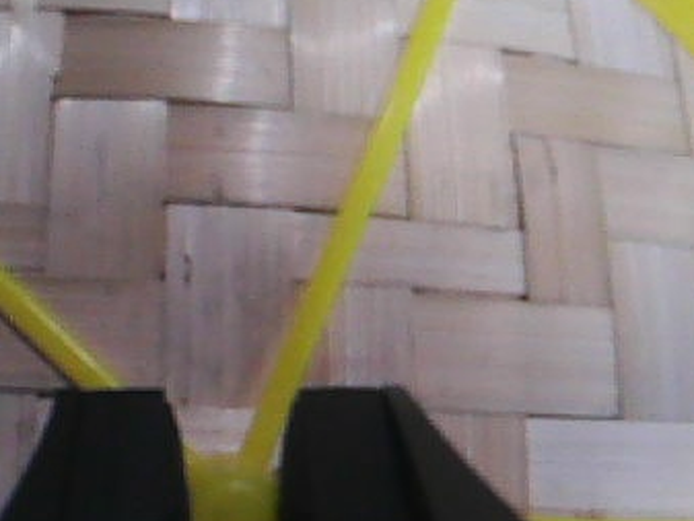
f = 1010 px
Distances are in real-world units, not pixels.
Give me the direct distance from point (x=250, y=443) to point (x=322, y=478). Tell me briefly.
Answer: Straight-line distance, point (x=250, y=443) to point (x=322, y=478): 0.028 metres.
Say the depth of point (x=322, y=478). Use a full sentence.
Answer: In this image, the depth of point (x=322, y=478) is roughly 0.102 metres.
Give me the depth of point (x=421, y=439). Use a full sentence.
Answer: From the viewpoint of this photo, point (x=421, y=439) is 0.102 metres away.
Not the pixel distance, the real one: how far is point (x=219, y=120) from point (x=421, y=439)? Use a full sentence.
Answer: In the real scene, point (x=219, y=120) and point (x=421, y=439) are separated by 0.053 metres, point to point.
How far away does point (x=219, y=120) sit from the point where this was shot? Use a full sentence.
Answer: Point (x=219, y=120) sits 0.133 metres from the camera.
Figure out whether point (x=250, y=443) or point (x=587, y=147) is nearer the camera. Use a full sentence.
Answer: Of point (x=250, y=443) and point (x=587, y=147), the one nearer the lens is point (x=250, y=443).
